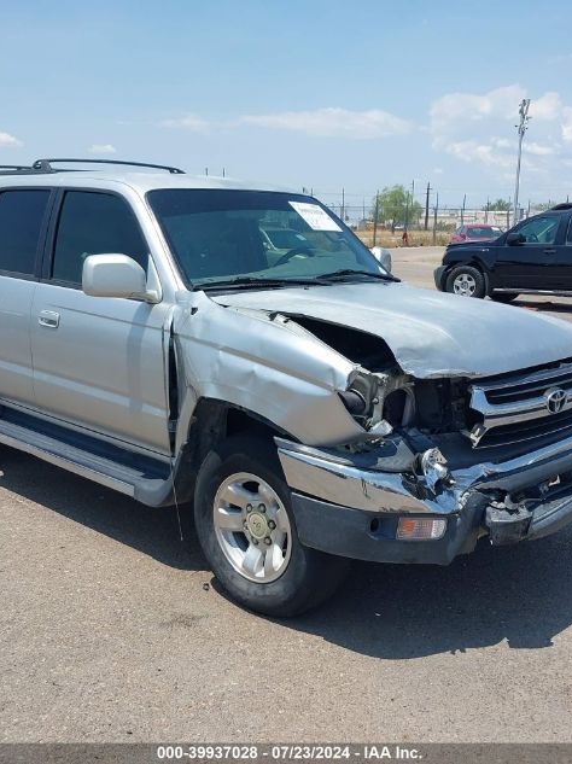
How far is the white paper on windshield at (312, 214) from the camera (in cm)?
545.7
